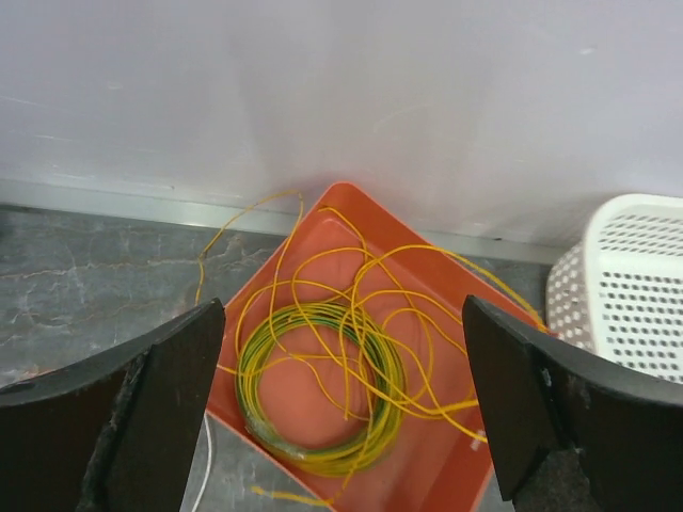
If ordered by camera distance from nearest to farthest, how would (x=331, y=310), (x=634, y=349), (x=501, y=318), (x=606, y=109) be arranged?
1. (x=501, y=318)
2. (x=606, y=109)
3. (x=331, y=310)
4. (x=634, y=349)

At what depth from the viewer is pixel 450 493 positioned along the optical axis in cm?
27.6

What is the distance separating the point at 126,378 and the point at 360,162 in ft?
0.812

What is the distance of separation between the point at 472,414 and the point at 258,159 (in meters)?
0.252

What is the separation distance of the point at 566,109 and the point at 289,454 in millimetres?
283

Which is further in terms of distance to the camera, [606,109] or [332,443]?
[332,443]

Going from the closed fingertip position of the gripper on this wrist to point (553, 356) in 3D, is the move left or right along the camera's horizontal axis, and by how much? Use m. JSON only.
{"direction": "right", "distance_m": 0.046}

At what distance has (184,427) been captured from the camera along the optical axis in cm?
11.2

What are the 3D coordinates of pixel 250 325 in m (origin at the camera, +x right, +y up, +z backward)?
(-0.071, -0.050, -0.305)

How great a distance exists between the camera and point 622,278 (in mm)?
401

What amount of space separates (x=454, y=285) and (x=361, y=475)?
0.513ft

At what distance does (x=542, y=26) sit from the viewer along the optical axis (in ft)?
0.652

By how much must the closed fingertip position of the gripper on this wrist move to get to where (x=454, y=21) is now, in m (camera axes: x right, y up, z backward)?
(0.052, 0.131, -0.048)

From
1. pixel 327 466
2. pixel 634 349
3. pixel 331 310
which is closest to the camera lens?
pixel 327 466

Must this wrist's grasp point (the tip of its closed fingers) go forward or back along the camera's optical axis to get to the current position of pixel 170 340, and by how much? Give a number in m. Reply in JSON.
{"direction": "back", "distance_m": 0.045}

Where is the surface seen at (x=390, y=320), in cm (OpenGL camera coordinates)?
(3.4, -5.1, -33.9)

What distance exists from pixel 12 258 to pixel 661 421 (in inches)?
14.82

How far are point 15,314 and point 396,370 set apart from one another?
10.75 inches

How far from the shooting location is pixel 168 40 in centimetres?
21.0

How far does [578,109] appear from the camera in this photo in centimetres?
25.0

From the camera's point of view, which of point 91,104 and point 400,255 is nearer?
point 91,104

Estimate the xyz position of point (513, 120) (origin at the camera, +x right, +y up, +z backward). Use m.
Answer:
(0.104, 0.086, -0.261)

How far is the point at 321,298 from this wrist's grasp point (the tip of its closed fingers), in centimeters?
18.3

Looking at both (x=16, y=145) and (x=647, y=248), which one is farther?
(x=647, y=248)

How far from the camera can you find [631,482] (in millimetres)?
64

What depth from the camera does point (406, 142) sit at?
28.3 centimetres

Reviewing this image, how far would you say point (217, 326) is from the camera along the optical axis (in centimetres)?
14.0
